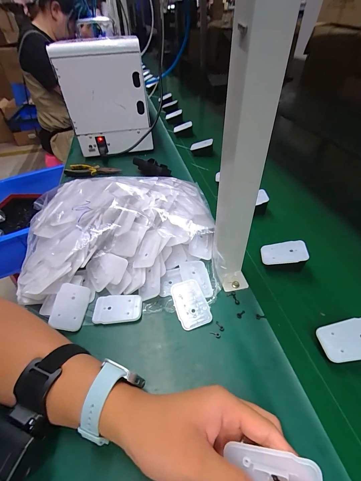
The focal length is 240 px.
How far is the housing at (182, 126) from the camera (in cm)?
82.6
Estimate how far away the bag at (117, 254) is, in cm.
40.1
